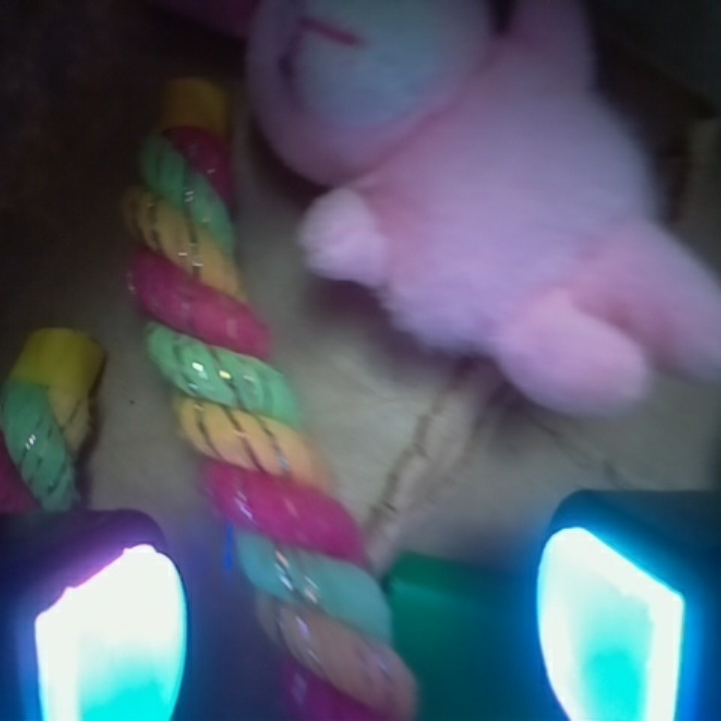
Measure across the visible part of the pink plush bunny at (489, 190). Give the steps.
Physical size ≈ 4.7 cm
Edges: (328, 276), (618, 122)
Size in pixels = √((618 - 328)² + (276 - 122)²) = 328 px
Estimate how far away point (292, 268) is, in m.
0.10
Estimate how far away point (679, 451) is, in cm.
10.1
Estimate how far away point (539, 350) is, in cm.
6.8
